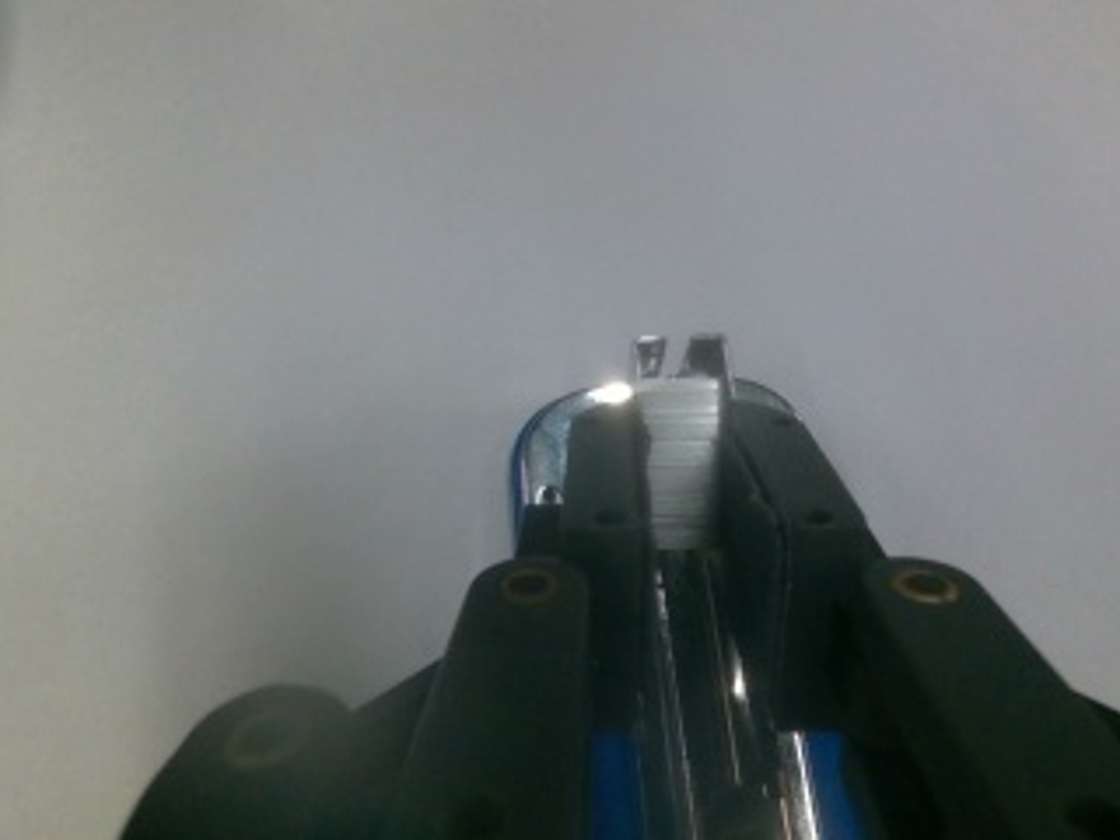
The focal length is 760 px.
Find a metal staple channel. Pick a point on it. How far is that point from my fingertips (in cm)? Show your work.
Where the fingertips would meet: pixel (671, 463), depth ≈ 11.2 cm
Metal staple channel: pixel (677, 460), depth ≈ 9.6 cm
Forward = object depth - fingertip depth = 9.6 - 11.2 = -1.6 cm
Right of the fingertips ≈ -0.1 cm
Down from the fingertips ≈ -0.1 cm
Total distance = √(forward² + right² + down²) = √((-1.6)² + (-0.1)² + (-0.1)²) = 1.6 cm
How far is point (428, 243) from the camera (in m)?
0.172
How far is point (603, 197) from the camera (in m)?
0.179
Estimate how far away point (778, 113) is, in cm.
19.2
